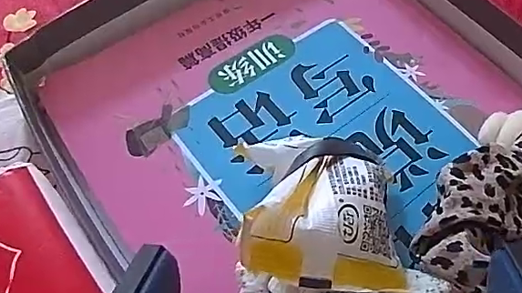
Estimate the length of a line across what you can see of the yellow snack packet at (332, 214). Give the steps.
Actual span ≈ 4.5 cm
Opposite edges: (244, 214), (386, 214)
Apparent span = 386 - 244 = 142 px
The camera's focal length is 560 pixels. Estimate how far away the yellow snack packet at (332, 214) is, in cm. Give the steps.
Distance = focal length · actual span / apparent span = 560 · 4.5 / 142 = 17.7 cm
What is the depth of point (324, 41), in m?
0.309
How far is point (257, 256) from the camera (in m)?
0.162
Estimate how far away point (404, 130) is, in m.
0.279
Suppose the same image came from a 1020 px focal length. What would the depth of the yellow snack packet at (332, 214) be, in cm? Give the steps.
Distance = focal length · actual span / apparent span = 1020 · 4.5 / 142 = 32.3 cm
